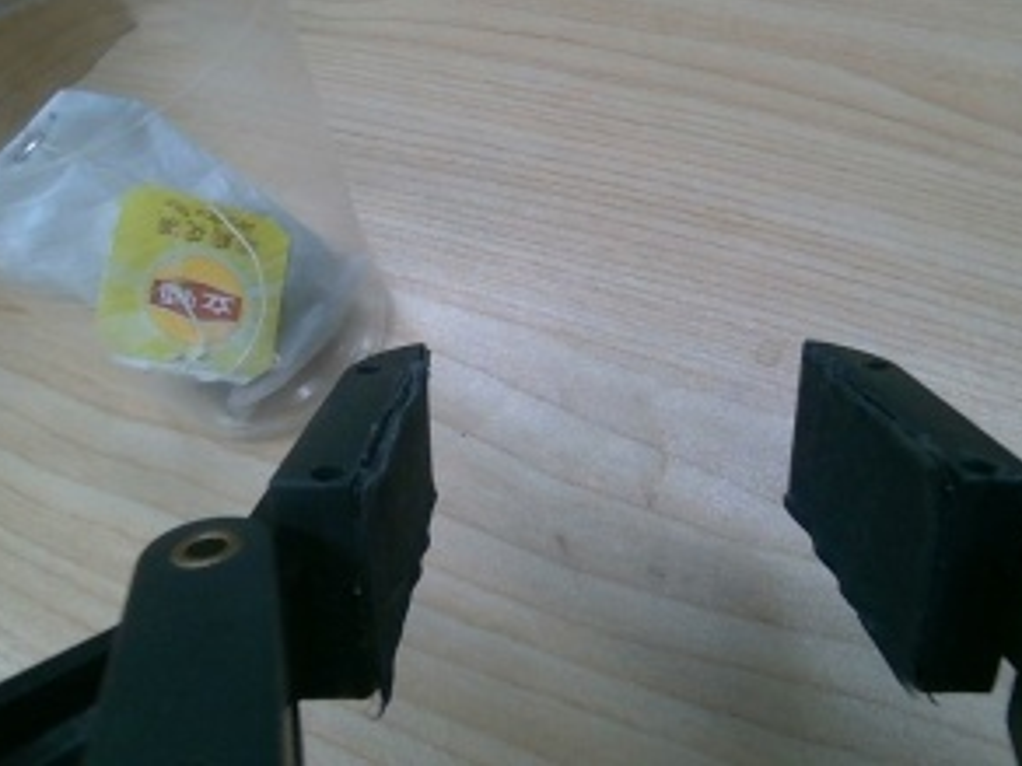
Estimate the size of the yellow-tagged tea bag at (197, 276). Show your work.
Physical span: about 3.1 cm
Edge pixels: (178, 371), (213, 203)
Span in the image = sqrt((213 - 178)^2 + (371 - 203)^2) = 172 px
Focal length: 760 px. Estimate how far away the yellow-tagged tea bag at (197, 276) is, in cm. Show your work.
Distance from the camera = focal length * physical span / span in the image = 760 * 3.1 / 172 = 13.7 cm
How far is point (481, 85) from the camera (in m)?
0.197
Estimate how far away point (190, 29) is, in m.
0.225
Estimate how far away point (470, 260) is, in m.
0.166
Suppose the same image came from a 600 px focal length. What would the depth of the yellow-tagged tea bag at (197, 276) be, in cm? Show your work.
Distance from the camera = focal length * physical span / span in the image = 600 * 3.1 / 172 = 10.8 cm
